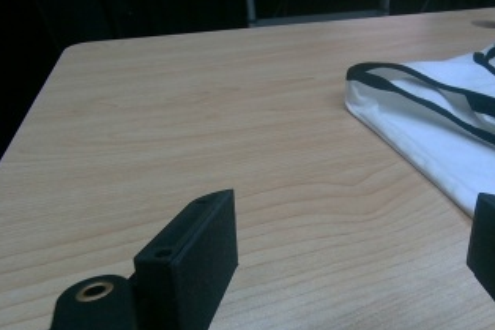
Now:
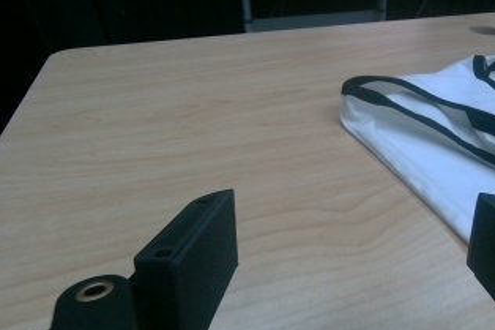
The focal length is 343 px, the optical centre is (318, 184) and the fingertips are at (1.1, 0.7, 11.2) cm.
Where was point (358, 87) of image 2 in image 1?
[363, 72]
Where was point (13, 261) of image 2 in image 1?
[43, 227]
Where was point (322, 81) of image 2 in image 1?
[327, 70]
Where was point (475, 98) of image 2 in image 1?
[475, 83]
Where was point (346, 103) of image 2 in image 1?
[350, 88]
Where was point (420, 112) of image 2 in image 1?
[422, 96]
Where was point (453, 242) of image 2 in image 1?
[453, 211]
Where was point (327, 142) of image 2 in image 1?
[332, 125]
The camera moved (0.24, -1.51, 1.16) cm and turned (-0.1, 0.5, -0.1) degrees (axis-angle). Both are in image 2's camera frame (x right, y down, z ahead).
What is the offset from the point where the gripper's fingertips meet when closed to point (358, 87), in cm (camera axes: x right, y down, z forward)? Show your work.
Same point in image 1: (363, 72)
Lens distortion: small
With the camera's turn undone = (363, 72) rotated by (0.1, -0.5, 0.1) degrees = (360, 72)
Disparity in y = 72 - 87 = -15 px
Pixels from centre = 72 - 184 = -112 px
Depth = (focal length × move down - pixels from centre × move ahead) / disparity = (343 × (-1.51) - (-112) × 1.16) / (-15) = (-517.93 - (-129.92)) / (-15) = -388.01 / (-15) = 25.9 cm
Right of the camera = (x - centre x) × depth / focal length = (358 - 318) × 25.9 / 343 = 3.0 cm
Down from the camera = (y - centre y) × depth / focal length = (87 - 184) × 25.9 / 343 = -7.3 cm
Offset = (right, down, depth) - fingertips = (3.0, -7.3, 25.9) - (1.1, 0.7, 11.2) = (1.9, -8.0, 14.7) cm
Is that point where the fingertips would close? no
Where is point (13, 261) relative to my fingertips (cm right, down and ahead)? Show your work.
Same point in image 1: (43, 227)
Lens distortion: small
With the camera's turn undone = (43, 227) rotated by (0.1, -0.5, 0.1) degrees = (38, 226)
Disparity in y = 226 - 261 = -35 px
Pixels from centre = 226 - 184 = 42 px
Depth = (focal length × move down - pixels from centre × move ahead) / disparity = (343 × (-1.51) - 42 × 1.16) / (-35) = (-517.93 - 48.72) / (-35) = -566.65 / (-35) = 16.2 cm
Right of the camera ≈ -14.6 cm
Down from the camera ≈ 3.7 cm
Offset = (right, down, depth) - fingertips = (-14.6, 3.7, 16.2) - (1.1, 0.7, 11.2) = (-15.7, 3.0, 5.0) cm
Is that point where the fingertips would close? no
